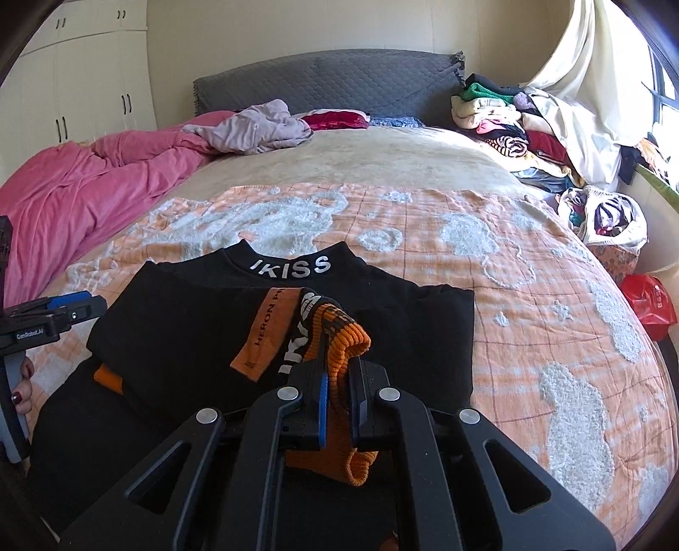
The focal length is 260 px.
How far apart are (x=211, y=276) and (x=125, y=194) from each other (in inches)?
22.30

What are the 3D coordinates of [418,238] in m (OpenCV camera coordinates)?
(0.113, -0.055, 0.349)

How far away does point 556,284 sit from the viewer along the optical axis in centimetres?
25.1

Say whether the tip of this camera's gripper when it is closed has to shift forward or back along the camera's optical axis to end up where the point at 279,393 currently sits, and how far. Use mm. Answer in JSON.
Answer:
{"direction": "back", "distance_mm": 55}

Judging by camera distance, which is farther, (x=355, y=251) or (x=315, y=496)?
(x=355, y=251)

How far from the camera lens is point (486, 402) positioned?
0.159 meters

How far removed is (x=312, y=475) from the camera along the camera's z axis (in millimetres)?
129

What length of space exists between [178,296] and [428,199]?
446 millimetres

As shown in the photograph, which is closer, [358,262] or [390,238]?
[358,262]

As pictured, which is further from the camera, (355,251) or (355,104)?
(355,104)

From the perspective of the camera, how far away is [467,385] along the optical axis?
0.516 ft

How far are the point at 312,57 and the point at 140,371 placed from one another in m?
2.155

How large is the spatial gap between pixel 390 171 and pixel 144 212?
69.8 cm

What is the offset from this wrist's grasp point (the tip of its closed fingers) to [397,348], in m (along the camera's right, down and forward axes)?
(0.046, 0.019, 0.068)

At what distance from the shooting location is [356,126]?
1318 millimetres

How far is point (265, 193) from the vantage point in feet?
1.682

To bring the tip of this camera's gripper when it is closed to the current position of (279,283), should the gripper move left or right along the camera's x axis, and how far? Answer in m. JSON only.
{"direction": "left", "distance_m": 0.063}

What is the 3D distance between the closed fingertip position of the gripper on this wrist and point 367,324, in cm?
9.6

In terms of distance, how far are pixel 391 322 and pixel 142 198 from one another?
2.523ft

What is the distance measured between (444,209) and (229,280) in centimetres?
36.7

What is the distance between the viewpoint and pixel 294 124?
39.24 inches

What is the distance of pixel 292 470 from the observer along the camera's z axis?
13.0 cm

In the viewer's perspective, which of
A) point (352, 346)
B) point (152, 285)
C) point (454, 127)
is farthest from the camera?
point (454, 127)

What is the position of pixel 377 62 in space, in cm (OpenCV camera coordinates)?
(28.2, -153.5, 137.0)

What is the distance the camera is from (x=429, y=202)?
17.83 inches

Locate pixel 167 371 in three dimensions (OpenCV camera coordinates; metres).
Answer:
(-0.140, 0.077, 0.172)

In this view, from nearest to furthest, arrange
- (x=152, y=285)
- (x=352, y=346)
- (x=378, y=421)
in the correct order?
1. (x=378, y=421)
2. (x=352, y=346)
3. (x=152, y=285)
